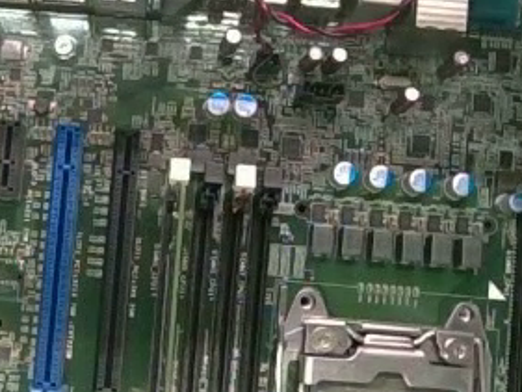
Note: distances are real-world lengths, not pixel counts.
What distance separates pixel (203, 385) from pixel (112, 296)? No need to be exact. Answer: 2 inches
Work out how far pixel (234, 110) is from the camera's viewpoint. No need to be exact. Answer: 10 inches
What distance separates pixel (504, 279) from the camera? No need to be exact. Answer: 11 inches
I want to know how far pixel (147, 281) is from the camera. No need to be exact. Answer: 10 inches
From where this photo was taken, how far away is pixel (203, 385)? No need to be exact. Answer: 10 inches
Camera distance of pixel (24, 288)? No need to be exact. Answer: 10 inches
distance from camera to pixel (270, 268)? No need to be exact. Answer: 10 inches
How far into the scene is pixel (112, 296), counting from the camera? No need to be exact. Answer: 10 inches
